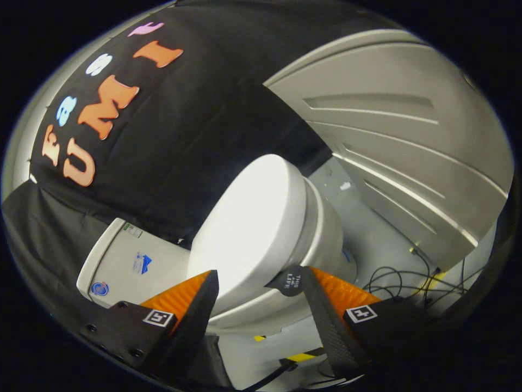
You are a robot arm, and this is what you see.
Prompt: The spot at (316,142) is how far from the camera, in m?
Response: 1.106m

Prompt: Camera distance of the spot at (367,165), in m?
Response: 0.311m

Prompt: How much further from the lens than the spot at (394,278) is the spot at (154,98), in m?
Response: 0.360m

Prompt: The spot at (148,101) — depth, in m?
Response: 0.688m

Prompt: For this image, determine the depth of the spot at (224,167). Measure in m.
Response: 1.081m

Prompt: Estimate the distance between the camera and the spot at (129,199). Measure in m.
Response: 1.029m

